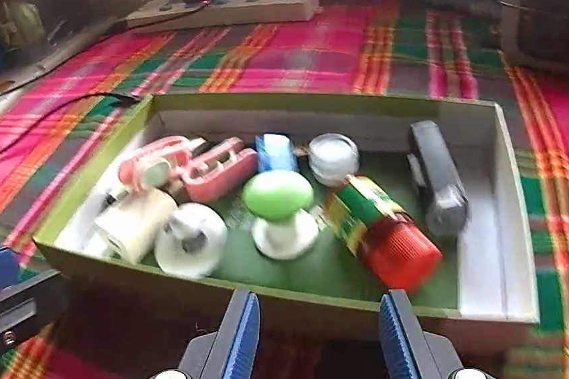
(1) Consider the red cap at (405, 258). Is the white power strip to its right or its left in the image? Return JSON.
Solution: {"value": "left"}
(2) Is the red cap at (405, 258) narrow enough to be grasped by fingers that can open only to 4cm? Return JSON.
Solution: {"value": true}
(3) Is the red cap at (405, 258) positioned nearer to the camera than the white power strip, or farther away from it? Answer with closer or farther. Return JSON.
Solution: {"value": "closer"}
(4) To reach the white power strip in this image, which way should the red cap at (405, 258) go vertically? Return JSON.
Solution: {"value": "up"}
